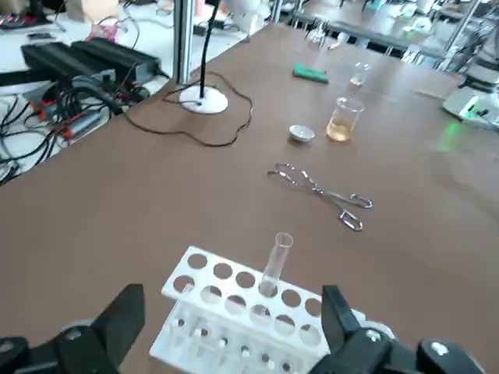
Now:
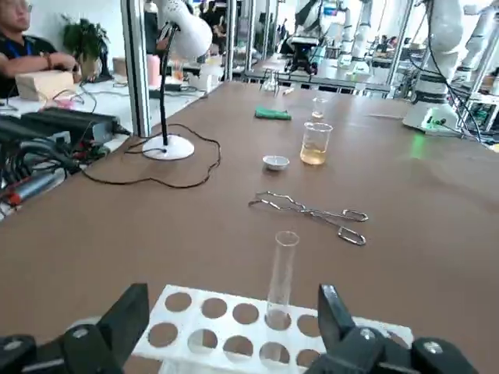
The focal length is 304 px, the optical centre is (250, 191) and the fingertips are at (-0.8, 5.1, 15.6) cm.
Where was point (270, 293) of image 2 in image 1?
[266, 268]
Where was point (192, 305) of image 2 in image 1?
[207, 265]
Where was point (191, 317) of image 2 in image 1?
[205, 275]
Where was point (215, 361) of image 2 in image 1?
[217, 310]
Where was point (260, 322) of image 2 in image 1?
[254, 288]
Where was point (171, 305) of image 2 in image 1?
[192, 263]
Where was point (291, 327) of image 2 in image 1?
[277, 296]
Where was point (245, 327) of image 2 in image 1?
[243, 290]
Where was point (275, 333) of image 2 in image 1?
[264, 299]
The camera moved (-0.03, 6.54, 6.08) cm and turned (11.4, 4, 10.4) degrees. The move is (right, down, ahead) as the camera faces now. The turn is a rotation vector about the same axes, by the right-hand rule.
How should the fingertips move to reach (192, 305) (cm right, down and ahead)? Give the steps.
Match in image 1: (207, 265)
Lens distortion: small
Corrected for the turn = (207, 265) rotated by (-11.4, -4, -10.4) degrees = (202, 344)
Parallax in y = 344 - 305 = 39 px
Pixels from centre = 344 - 191 = 153 px
Depth = (focal length * move down - pixels from centre * move ahead) / parallax = (304 * 6.54 - 153 * 6.08) / 39 = (1988.16 - 930.24) / 39 = 1057.92 / 39 = 27.1 cm
Right of the camera = (x - centre x) * depth / focal length = (192 - 250) * 27.1 / 304 = -5.2 cm
Down from the camera = (y - centre y) * depth / focal length = (305 - 191) * 27.1 / 304 = 10.2 cm
From the fingertips = (right, down, depth) - fingertips = (-5.2, 10.2, 27.1) - (-0.8, 5.1, 15.6) = (-4.4, 5.1, 11.5) cm
Would the fingertips close on that exact spot? no
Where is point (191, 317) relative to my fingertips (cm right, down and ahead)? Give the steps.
Match in image 1: (205, 275)
Lens distortion: small
Corrected for the turn = (205, 275) rotated by (-11.4, -4, -10.4) degrees = (202, 356)
Parallax in y = 356 - 317 = 39 px
Pixels from centre = 356 - 191 = 165 px
Depth = (focal length * move down - pixels from centre * move ahead) / parallax = (304 * 6.54 - 165 * 6.08) / 39 = (1988.16 - 1003.2) / 39 = 984.96 / 39 = 25.3 cm
Right of the camera = (x - centre x) * depth / focal length = (191 - 250) * 25.3 / 304 = -4.9 cm
Down from the camera = (y - centre y) * depth / focal length = (317 - 191) * 25.3 / 304 = 10.5 cm
From the fingertips = (right, down, depth) - fingertips = (-4.9, 10.5, 25.3) - (-0.8, 5.1, 15.6) = (-4.1, 5.4, 9.7) cm
Would the fingertips close on that exact spot? no
